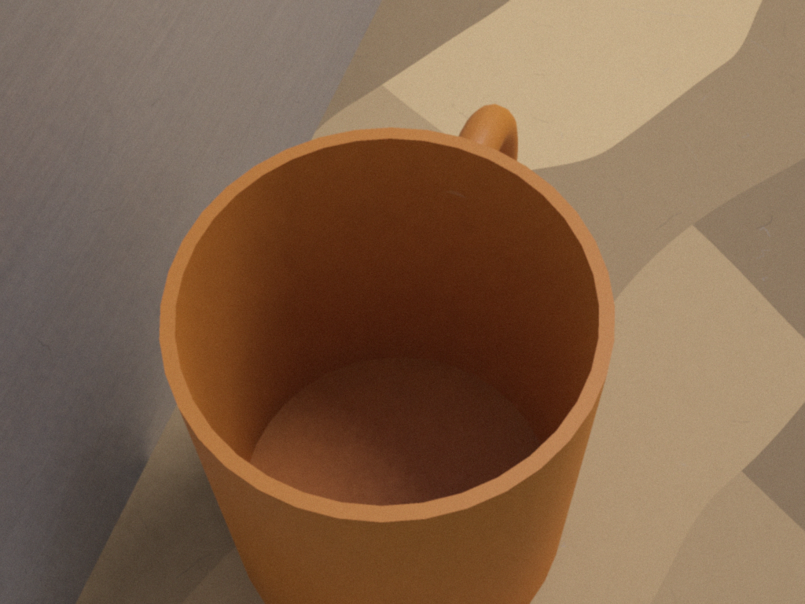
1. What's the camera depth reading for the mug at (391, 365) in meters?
0.334 m
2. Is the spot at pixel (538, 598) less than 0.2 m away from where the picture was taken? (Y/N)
N
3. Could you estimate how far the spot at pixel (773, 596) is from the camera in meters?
0.303 m
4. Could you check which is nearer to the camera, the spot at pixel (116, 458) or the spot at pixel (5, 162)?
the spot at pixel (5, 162)
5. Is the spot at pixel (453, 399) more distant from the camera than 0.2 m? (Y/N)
Y
